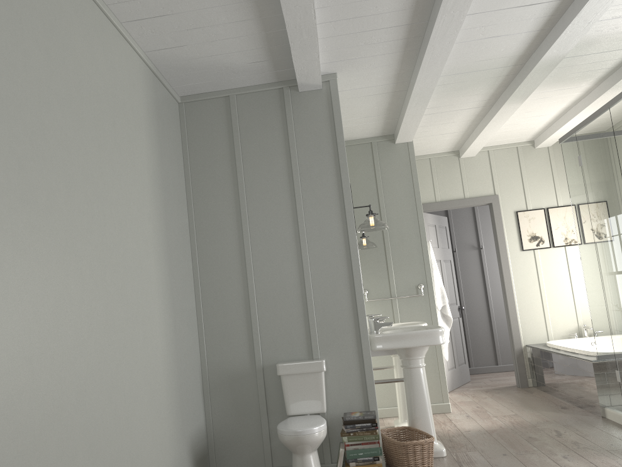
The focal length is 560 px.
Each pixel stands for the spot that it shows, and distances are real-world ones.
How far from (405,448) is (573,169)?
9.05 ft

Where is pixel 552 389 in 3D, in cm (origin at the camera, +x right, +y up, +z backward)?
(242, -157, -577)

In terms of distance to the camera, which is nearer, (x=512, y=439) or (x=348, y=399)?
(x=348, y=399)

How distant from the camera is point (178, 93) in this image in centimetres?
402

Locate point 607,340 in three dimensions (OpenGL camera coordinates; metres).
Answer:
(2.33, -0.84, -4.58)

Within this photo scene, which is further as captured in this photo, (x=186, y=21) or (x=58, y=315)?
(x=186, y=21)

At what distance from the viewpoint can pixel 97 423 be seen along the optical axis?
85.8 inches

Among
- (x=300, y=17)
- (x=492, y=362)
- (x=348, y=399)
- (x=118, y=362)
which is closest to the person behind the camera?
(x=118, y=362)

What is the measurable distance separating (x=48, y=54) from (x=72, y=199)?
1.90 feet

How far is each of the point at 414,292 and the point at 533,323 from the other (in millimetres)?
1787

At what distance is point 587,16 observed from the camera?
3.47 m

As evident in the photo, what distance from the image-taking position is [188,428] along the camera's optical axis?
11.1 ft

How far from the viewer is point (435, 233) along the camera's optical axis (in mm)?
6961

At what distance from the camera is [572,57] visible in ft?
14.2

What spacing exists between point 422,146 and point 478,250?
2.22 metres

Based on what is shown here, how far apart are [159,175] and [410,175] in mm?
3032

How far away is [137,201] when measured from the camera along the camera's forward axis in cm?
295

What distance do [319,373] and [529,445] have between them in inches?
65.8

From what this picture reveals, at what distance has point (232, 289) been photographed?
3.90 meters

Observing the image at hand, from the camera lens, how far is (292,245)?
3917 mm

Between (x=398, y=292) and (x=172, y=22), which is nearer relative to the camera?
(x=172, y=22)

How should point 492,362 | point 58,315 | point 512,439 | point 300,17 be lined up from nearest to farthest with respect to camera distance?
point 58,315, point 300,17, point 512,439, point 492,362

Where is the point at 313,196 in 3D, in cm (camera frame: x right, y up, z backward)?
(2, 26, -395)
